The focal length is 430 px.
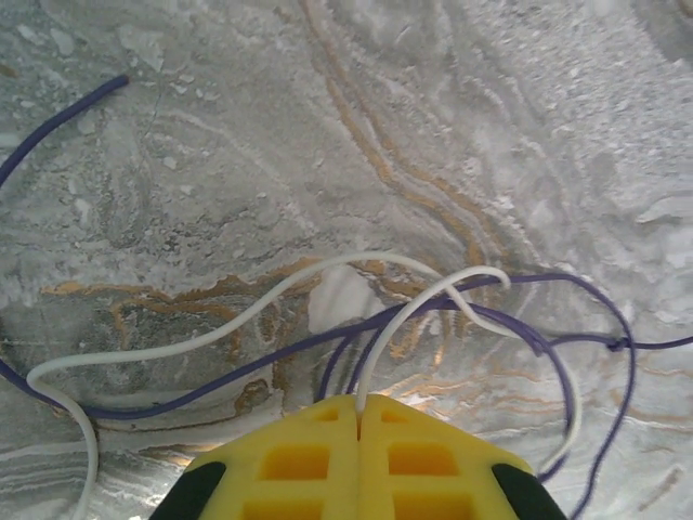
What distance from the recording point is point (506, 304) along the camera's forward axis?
130 millimetres

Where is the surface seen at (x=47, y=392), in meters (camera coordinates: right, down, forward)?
(-0.067, 0.029, 0.093)

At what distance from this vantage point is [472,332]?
0.127 meters

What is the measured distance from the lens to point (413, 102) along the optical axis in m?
0.116

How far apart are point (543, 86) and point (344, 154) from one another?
68 millimetres

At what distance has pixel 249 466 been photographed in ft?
0.208

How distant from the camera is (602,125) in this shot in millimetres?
138

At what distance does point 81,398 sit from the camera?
0.095 metres

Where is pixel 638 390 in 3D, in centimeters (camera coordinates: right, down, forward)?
(10.3, 4.7, 15.1)

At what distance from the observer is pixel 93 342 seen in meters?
0.095

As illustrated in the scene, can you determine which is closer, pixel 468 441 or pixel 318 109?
pixel 468 441

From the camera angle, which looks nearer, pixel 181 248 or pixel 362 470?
pixel 362 470

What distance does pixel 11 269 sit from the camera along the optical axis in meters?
0.089

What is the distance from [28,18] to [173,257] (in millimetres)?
57

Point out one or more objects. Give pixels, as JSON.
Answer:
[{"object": "thin white cable", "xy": [402, 316]}]

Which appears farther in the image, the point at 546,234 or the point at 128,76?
the point at 546,234

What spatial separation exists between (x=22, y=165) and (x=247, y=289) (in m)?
0.054

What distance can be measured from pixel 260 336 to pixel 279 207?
0.033 metres
